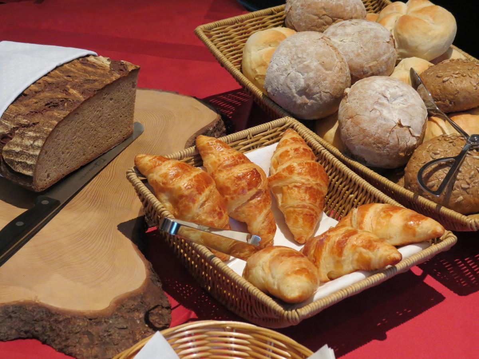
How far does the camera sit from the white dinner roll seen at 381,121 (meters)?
0.779
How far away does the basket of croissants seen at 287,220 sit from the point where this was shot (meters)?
0.753
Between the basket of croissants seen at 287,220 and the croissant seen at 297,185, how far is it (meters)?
0.040
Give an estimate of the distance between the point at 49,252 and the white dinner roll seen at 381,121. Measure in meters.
0.391
